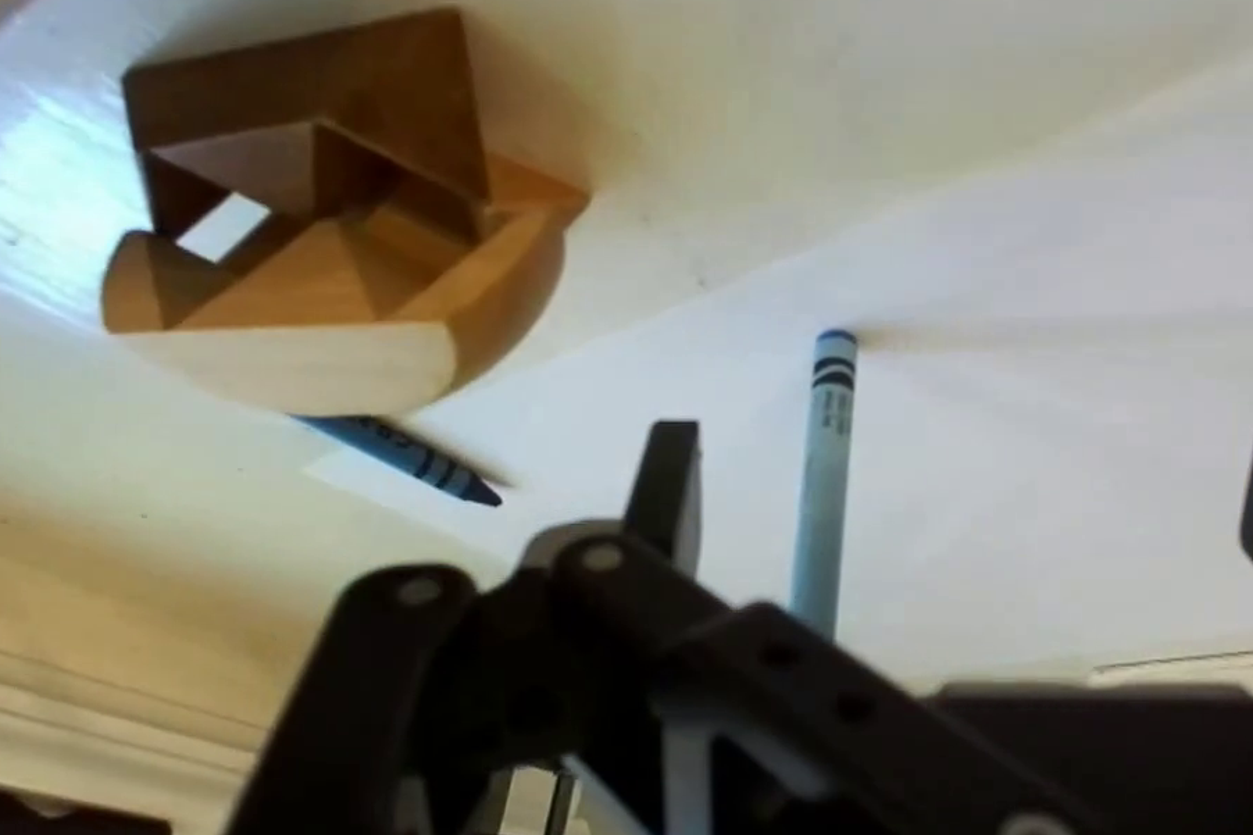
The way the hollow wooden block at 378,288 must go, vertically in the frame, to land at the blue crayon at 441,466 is down.
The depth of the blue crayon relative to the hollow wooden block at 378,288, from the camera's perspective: farther.
